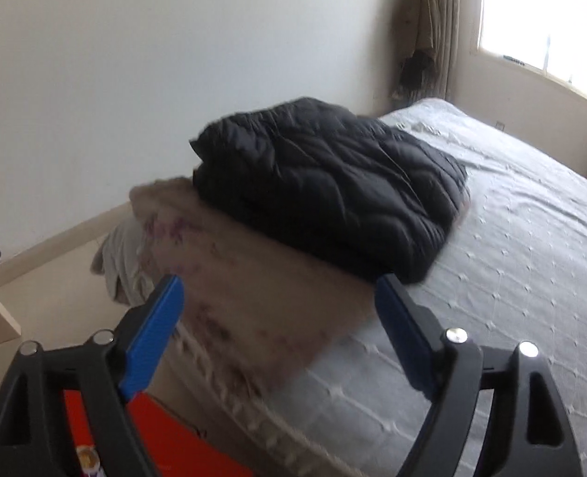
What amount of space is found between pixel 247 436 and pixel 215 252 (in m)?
0.234

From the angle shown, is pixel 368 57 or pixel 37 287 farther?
pixel 368 57

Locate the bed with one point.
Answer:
(545, 264)

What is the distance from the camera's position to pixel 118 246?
0.376m

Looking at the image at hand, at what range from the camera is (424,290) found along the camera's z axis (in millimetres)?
380

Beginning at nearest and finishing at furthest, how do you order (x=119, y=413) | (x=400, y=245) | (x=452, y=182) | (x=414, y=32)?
(x=119, y=413), (x=400, y=245), (x=452, y=182), (x=414, y=32)

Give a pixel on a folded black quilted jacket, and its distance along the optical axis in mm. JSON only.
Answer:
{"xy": [331, 186], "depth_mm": 270}

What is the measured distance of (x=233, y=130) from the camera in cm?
28.1

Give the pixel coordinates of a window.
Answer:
[545, 13]

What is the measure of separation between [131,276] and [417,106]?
1.435 metres

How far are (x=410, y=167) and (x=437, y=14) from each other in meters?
2.310

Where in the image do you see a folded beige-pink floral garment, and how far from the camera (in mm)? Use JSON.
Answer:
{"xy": [242, 278], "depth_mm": 257}

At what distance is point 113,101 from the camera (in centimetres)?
72.9

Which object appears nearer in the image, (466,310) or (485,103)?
(466,310)

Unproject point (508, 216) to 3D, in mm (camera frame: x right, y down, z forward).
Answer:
(537, -36, 567)

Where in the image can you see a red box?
(178,456)

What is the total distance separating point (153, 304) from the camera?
0.292 ft

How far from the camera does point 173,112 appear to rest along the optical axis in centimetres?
93.4

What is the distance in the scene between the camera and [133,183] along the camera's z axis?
952 millimetres

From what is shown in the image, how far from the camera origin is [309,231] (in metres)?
0.285

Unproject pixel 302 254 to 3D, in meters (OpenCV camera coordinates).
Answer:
(0.009, 0.016, 0.292)

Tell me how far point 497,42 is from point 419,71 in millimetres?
900
